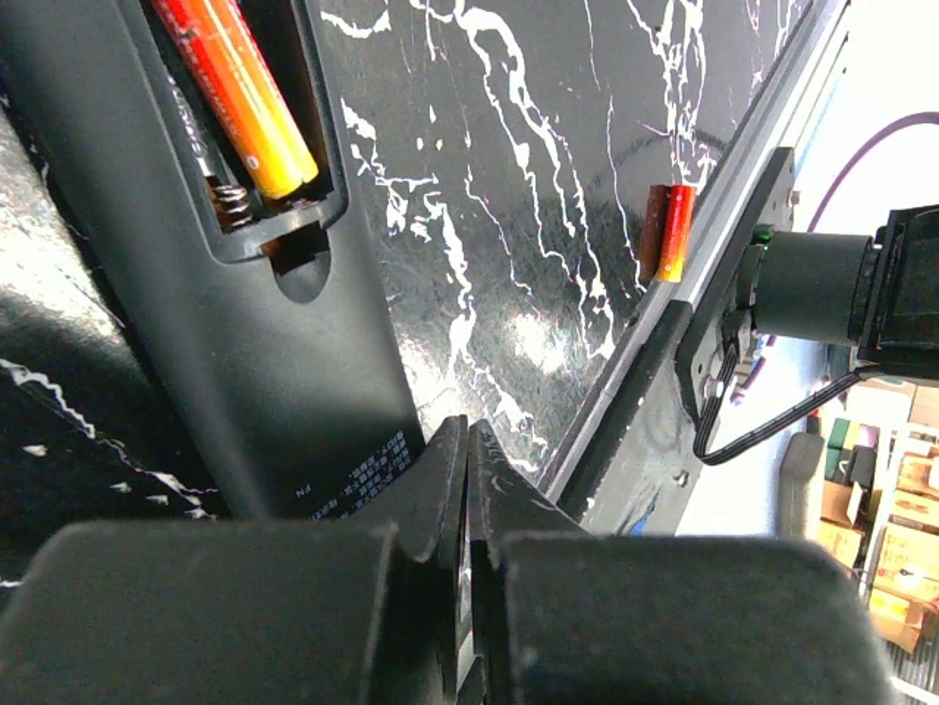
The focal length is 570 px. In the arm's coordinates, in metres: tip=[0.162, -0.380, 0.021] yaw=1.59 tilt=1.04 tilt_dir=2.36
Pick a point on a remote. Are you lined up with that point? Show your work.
Remote: pixel (279, 338)
Where the gripper would land if lowered straight down: (464, 432)
Offset right in the image ≈ -0.055 m
Offset up in the image ≈ 0.034 m
Image right, in the arm's axes = (cos(yaw), sin(yaw)) = (cos(1.59), sin(1.59)) = (-0.019, 1.000)
Image up, in the arm's axes = (-sin(yaw), cos(yaw)) = (-1.000, -0.019)
Move = offset right × image right + offset up × image up = -0.055 × (-0.019, 1.000) + 0.034 × (-1.000, -0.019) = (-0.033, -0.056) m
New position = tip + move = (0.162, -0.380) + (-0.033, -0.056) = (0.129, -0.436) m
Length of the move = √((-0.033)² + (-0.056)²) = 0.065 m
Lined up (within 0.02 m)? 0.065 ≥ 0.02, so no
